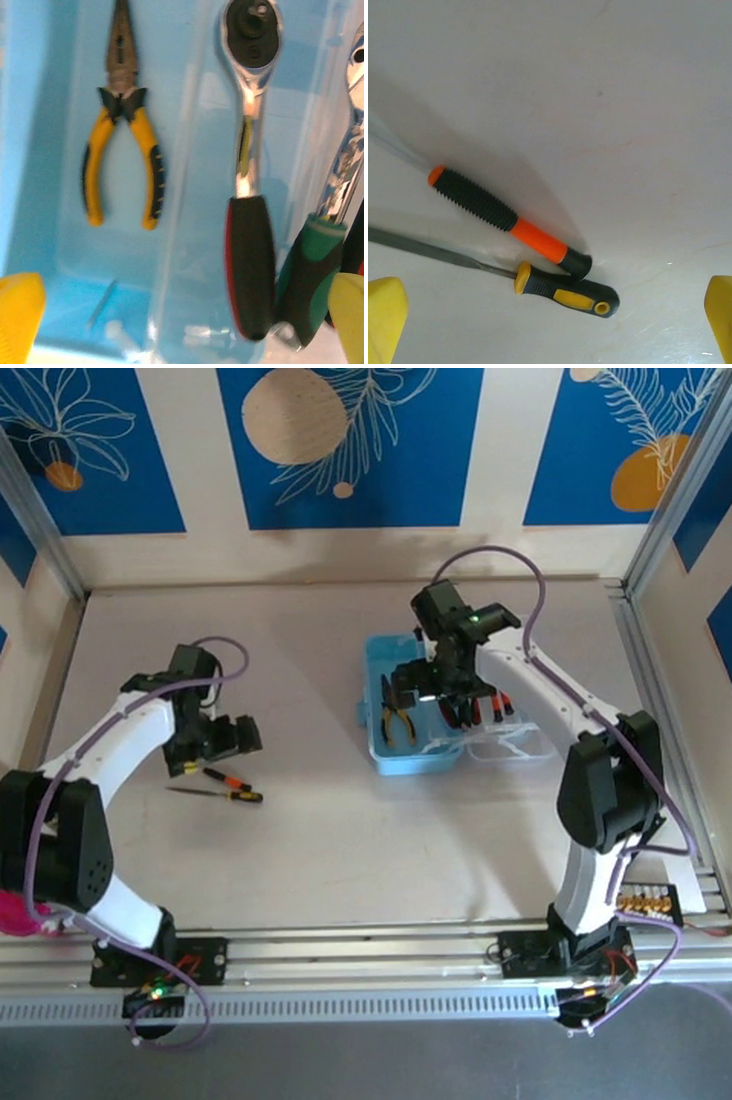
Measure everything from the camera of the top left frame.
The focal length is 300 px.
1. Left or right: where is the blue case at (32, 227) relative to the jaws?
Left
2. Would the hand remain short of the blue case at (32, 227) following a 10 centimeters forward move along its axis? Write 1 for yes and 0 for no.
0
